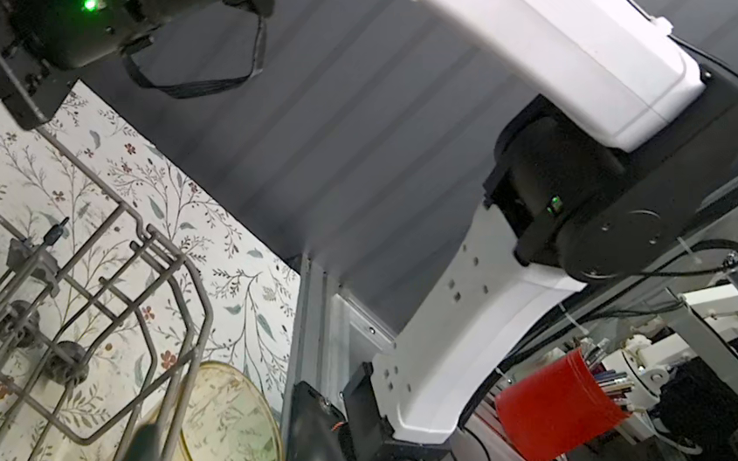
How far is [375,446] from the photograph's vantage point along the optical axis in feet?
1.678

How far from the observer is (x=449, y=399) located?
48.9 centimetres

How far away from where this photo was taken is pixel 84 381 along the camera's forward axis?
0.441 m

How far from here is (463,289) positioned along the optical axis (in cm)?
44.3

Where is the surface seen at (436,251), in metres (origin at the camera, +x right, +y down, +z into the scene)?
(0.081, 0.020, 0.856)

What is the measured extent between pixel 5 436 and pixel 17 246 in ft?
0.397

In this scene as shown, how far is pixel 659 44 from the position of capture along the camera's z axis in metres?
0.313

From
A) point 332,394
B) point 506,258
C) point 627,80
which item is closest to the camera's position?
point 627,80

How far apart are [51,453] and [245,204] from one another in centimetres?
44.1

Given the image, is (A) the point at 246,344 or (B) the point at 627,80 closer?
(B) the point at 627,80

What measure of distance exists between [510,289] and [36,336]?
13.01 inches

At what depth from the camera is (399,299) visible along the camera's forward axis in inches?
35.35

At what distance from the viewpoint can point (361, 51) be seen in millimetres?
703

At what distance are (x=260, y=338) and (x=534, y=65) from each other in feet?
1.518

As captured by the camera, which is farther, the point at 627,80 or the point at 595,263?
the point at 595,263

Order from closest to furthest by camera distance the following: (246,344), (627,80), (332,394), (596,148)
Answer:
(627,80) < (596,148) < (246,344) < (332,394)

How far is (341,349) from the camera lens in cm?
78.8

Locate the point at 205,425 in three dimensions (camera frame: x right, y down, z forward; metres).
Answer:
(-0.100, 0.108, 0.363)

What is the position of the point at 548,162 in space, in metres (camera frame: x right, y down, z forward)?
(0.100, -0.040, 0.379)

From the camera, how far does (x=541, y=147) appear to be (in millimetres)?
385

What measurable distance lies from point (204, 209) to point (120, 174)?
4.97 inches

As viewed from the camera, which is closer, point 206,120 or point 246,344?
point 246,344

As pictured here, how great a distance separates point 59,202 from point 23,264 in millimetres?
166
